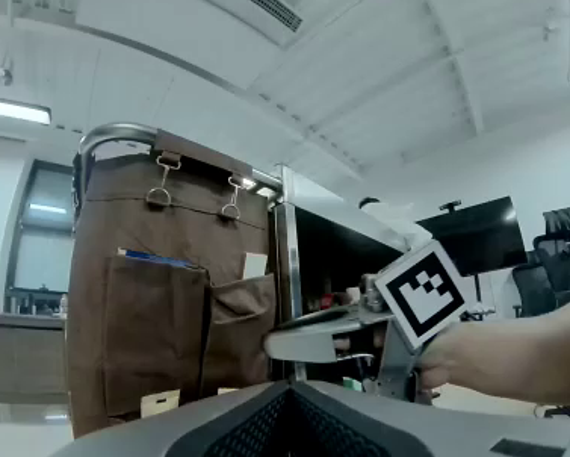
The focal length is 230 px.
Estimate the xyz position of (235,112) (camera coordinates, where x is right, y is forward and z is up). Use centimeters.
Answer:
(-55.7, 248.4, 131.2)

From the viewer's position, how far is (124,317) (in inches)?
7.80

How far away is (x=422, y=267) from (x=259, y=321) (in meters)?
0.206

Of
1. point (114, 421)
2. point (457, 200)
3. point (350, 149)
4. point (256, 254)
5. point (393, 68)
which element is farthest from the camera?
point (350, 149)

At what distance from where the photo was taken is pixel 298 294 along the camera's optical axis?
36.2cm

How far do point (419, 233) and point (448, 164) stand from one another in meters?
2.937

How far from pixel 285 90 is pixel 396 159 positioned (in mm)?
2268

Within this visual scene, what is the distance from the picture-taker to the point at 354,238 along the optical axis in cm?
61.5

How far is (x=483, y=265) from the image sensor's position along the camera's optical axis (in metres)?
2.033

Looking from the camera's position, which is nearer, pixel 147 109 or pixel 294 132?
pixel 147 109

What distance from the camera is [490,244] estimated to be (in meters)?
2.014

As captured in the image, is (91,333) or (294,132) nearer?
(91,333)

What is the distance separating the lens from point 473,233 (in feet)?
7.100

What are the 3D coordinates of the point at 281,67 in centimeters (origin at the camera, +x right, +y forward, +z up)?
(-4.1, 218.6, 167.4)

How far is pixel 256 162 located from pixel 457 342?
11.369ft

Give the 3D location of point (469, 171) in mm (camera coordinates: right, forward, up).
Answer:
(2664, 2802, 930)

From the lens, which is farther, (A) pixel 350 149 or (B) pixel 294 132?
(A) pixel 350 149

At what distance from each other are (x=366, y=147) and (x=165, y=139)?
369.1cm

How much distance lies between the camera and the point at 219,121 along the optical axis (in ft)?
8.416

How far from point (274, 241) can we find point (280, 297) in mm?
107

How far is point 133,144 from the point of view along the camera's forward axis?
0.909 ft

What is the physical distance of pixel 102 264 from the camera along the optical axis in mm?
223

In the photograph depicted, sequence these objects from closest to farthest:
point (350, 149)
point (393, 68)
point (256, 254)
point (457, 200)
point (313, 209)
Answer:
1. point (256, 254)
2. point (313, 209)
3. point (393, 68)
4. point (457, 200)
5. point (350, 149)
